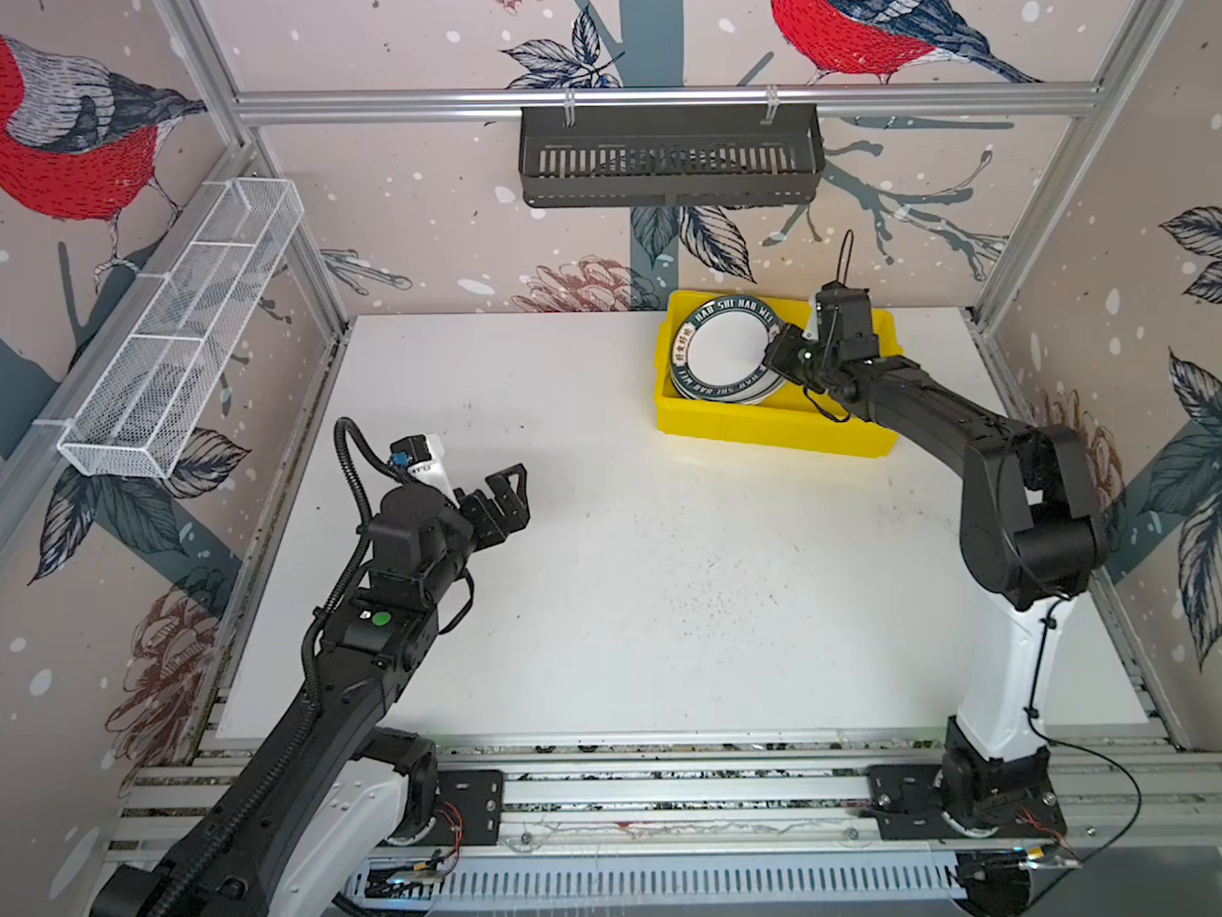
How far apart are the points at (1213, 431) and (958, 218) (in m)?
0.502
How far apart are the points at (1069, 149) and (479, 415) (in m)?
0.994
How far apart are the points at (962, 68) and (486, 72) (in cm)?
67.0
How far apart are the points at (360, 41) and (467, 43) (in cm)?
14.3
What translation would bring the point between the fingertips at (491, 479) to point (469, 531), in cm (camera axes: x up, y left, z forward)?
-3.7, 0.2, -11.2
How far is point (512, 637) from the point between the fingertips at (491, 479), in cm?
21.8
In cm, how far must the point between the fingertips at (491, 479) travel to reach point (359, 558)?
22.9
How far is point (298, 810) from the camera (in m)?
0.466
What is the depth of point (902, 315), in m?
1.250
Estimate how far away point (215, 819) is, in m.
0.439
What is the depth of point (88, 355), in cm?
70.6
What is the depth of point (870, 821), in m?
0.734
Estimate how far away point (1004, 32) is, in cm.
92.5
